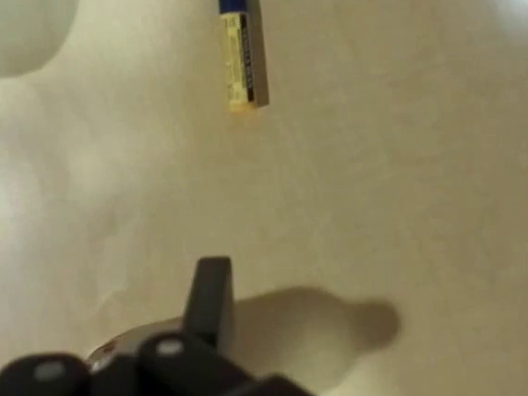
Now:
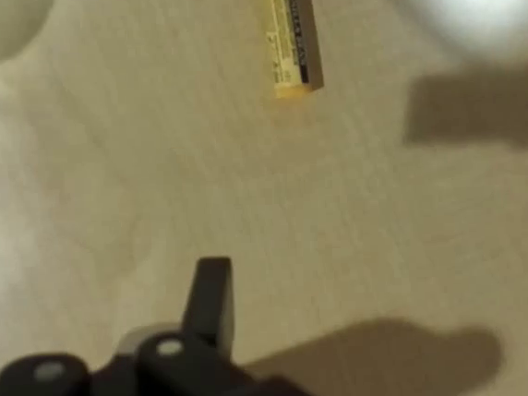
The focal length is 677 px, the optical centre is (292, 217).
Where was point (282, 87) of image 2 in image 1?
[234, 103]
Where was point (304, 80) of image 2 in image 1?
[250, 99]
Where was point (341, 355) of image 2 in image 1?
[271, 312]
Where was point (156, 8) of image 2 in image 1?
[144, 39]
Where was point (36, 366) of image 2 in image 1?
on the gripper
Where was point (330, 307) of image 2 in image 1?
[265, 274]
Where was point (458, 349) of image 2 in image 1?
[365, 316]
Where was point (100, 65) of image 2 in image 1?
[100, 78]
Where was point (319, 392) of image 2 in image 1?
[253, 340]
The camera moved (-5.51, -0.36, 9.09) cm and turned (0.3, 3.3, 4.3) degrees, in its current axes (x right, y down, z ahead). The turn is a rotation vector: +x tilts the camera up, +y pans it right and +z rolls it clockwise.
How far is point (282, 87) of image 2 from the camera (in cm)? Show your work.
In image 1: (234, 103)
Lens distortion: small
Without the rotation = (234, 103) rotated by (-0.3, -3.3, -4.3) degrees = (186, 112)
Disparity in x = 186 − 282 = -96 px
Pixels from centre = 186 − 292 = -106 px
Depth = (focal length × move right − pixels from centre × move ahead) / disparity = (677 × (-5.51) − (-106) × 9.09) / (-96) = (-3730.27 − (-963.54)) / (-96) = -2766.73 / (-96) = 28.8 cm
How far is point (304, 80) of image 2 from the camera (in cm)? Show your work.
In image 1: (250, 99)
Lens distortion: small
Without the rotation = (250, 99) rotated by (-0.3, -3.3, -4.3) degrees = (202, 107)
Disparity in x = 202 − 304 = -102 px
Pixels from centre = 202 − 292 = -90 px
Depth = (focal length × move right − pixels from centre × move ahead) / disparity = (677 × (-5.51) − (-90) × 9.09) / (-102) = (-3730.27 − (-818.1)) / (-102) = -2912.17 / (-102) = 28.6 cm
